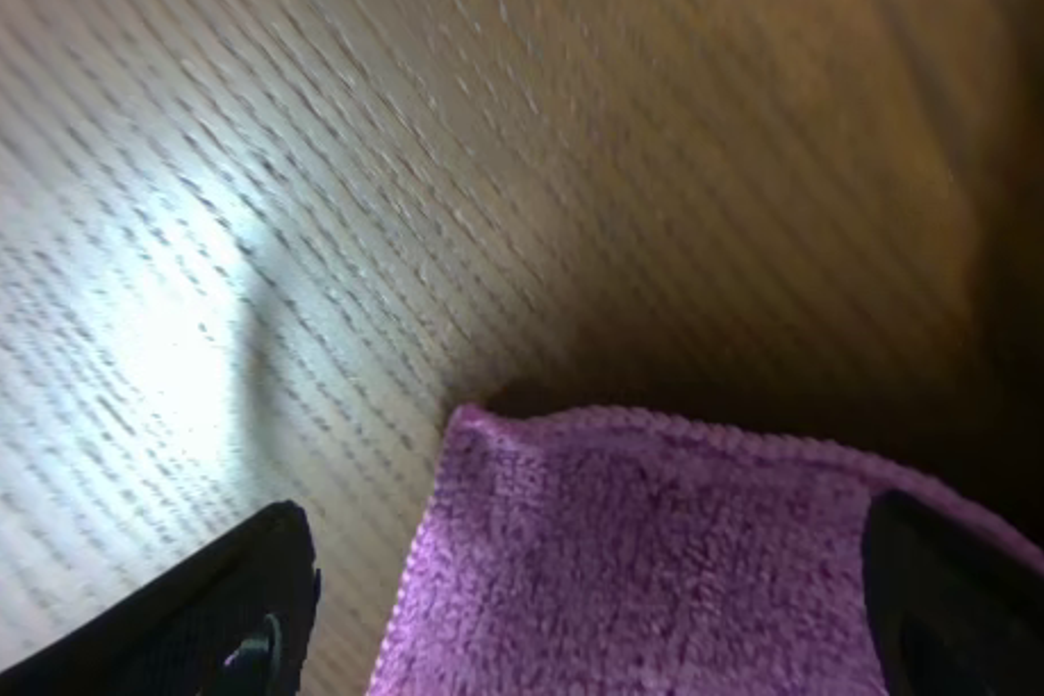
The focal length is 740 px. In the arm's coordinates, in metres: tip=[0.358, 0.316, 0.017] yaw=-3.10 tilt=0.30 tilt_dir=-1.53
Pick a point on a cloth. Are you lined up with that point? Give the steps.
Cloth: at (638, 560)
Going straight down, the gripper lands at: (572, 491)
Gap right in the image ≈ 0.011 m
Gap up in the image ≈ -0.011 m
Image right, in the arm's axes = (cos(yaw), sin(yaw)) = (cos(-3.10), sin(-3.10)) = (-0.999, -0.042)
Image up, in the arm's axes = (-sin(yaw), cos(yaw)) = (0.042, -0.999)
Move = gap right × image right + gap up × image up = 0.011 × (-0.999, -0.042) + (-0.011) × (0.042, -0.999) = (-0.011, 0.011) m
Goal = tip + move = (0.358, 0.316) + (-0.011, 0.011) = (0.347, 0.327) m
Distance to move = √((-0.011)² + 0.011²) = 0.016 m
Lined up (within 0.02 m)? 0.016 < 0.02, so yes
